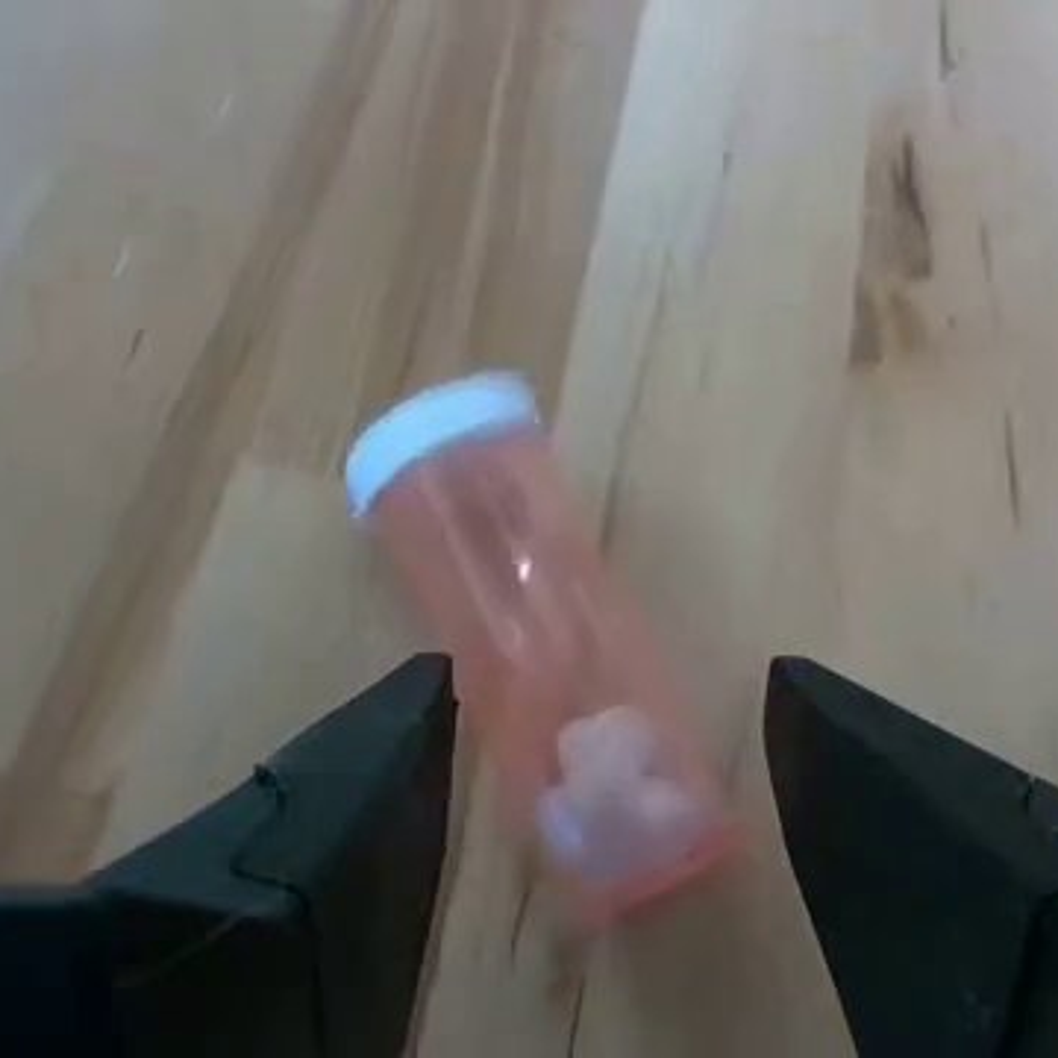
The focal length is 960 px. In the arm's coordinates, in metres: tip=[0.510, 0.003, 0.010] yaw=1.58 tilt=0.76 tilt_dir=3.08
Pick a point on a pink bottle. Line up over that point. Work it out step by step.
Pink bottle: pixel (533, 677)
Going straight down, the gripper lands at: (609, 735)
Offset right in the picture ≈ -0.010 m
Offset up in the picture ≈ 0.008 m
Picture right, in the arm's axes = (cos(yaw), sin(yaw)) = (cos(1.58), sin(1.58)) = (-0.009, 1.000)
Picture up, in the arm's axes = (-sin(yaw), cos(yaw)) = (-1.000, -0.009)
Move = offset right · picture right + offset up · picture up = -0.010 · (-0.009, 1.000) + 0.008 · (-1.000, -0.009) = (-0.008, -0.010) m
New position = tip + move = (0.510, 0.003) + (-0.008, -0.010) = (0.502, -0.007) m
Length of the move = √((-0.008)² + (-0.010)²) = 0.013 m
Lined up to begin with (within 0.02 m)? 0.013 < 0.02, so yes
